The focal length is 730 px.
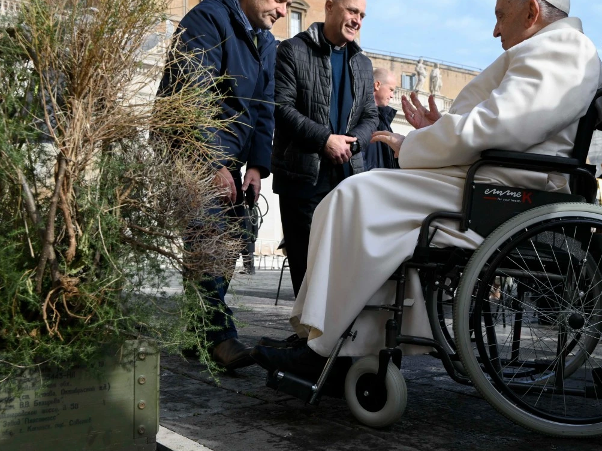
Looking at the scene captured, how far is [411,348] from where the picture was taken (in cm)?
246

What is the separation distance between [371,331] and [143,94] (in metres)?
1.13

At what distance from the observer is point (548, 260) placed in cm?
241

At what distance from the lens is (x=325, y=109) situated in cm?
416

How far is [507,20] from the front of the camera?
2.87m

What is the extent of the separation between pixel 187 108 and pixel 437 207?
94cm

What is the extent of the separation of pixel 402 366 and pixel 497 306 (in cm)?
116

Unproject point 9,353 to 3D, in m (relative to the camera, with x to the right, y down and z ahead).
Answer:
(-0.66, 0.29, 1.63)

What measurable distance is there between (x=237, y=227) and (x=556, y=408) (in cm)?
147

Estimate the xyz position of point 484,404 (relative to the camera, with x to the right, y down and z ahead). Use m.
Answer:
(0.71, 0.69, 2.83)

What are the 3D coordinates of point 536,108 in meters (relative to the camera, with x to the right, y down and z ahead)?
(0.78, -0.39, 2.44)

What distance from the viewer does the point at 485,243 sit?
88.4 inches

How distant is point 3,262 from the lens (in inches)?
64.0

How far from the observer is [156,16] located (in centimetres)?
186

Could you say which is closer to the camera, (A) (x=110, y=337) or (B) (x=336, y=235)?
(A) (x=110, y=337)

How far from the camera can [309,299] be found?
237 cm

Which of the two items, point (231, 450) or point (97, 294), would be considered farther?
point (231, 450)

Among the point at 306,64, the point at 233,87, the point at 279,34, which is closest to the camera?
the point at 233,87

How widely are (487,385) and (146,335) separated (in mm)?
1035

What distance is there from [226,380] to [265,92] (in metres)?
1.63

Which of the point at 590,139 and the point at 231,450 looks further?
the point at 590,139

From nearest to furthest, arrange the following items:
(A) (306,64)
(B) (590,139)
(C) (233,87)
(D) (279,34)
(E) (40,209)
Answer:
(E) (40,209) → (B) (590,139) → (C) (233,87) → (A) (306,64) → (D) (279,34)

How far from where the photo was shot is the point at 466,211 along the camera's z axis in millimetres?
2382
